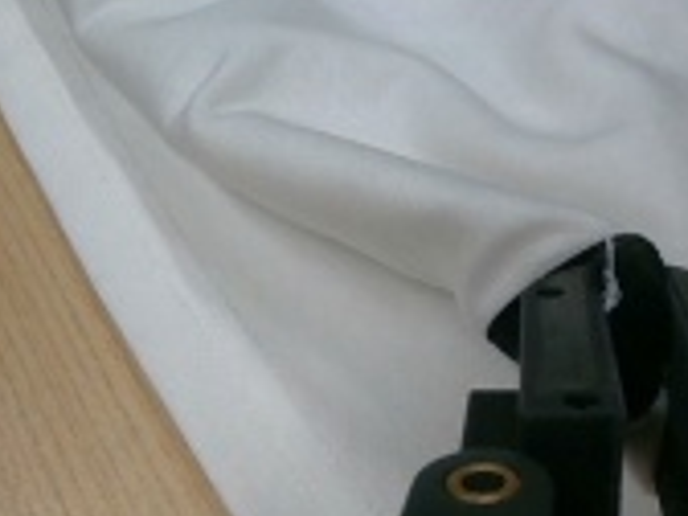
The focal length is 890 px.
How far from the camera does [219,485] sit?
14.8 centimetres

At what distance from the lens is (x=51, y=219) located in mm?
191

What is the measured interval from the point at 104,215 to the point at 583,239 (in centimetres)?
11.0

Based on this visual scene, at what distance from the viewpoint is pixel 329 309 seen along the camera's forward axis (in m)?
0.156

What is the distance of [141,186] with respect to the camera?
18.9 centimetres

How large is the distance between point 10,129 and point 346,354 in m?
0.099

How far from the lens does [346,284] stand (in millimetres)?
156

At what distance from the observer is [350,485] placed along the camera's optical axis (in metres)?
0.133

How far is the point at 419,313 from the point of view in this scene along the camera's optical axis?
0.486ft

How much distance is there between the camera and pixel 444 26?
0.624 ft

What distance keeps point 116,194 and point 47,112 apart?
0.030m

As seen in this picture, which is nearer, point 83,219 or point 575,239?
point 575,239

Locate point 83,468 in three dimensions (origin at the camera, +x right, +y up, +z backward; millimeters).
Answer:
(-41, -35, -156)

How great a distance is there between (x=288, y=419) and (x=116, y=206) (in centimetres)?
6.5

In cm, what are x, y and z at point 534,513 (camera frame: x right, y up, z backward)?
(1.4, -1.9, -6.5)

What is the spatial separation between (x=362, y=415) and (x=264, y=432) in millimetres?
19

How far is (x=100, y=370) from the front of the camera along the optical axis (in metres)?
0.167

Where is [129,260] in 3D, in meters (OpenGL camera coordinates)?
(-0.039, -0.001, -0.180)
